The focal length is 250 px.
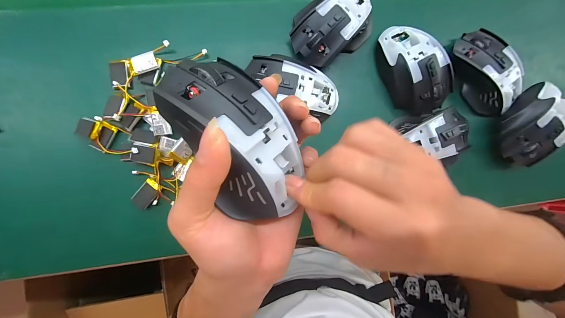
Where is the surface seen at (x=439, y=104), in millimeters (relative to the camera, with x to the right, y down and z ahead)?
(200, -70, 319)

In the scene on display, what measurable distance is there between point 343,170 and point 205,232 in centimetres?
8.3

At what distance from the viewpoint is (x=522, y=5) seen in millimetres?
362

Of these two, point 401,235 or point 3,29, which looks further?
point 3,29

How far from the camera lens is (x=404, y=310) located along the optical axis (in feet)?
3.31

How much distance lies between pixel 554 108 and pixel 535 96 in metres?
0.02

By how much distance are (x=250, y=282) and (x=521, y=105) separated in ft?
1.29

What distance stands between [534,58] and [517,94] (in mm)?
87

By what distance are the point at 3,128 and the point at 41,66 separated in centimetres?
8.2

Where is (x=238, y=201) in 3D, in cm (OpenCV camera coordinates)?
(-2.7, 2.5, 15.1)

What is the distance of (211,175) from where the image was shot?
0.405 feet

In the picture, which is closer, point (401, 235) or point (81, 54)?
point (401, 235)

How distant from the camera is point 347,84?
325 millimetres

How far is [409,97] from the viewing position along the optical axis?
0.31m

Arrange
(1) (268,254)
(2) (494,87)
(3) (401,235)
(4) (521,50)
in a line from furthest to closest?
(4) (521,50) → (2) (494,87) → (1) (268,254) → (3) (401,235)

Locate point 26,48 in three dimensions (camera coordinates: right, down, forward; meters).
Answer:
(-0.300, -0.130, 0.293)

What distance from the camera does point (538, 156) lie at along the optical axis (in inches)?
12.71

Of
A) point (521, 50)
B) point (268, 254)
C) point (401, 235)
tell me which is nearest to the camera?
point (401, 235)

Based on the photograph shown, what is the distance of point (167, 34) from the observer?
31.8 cm

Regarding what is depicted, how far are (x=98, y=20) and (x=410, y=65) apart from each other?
0.38 m

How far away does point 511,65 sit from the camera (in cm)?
30.5

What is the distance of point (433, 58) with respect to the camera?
0.967 feet
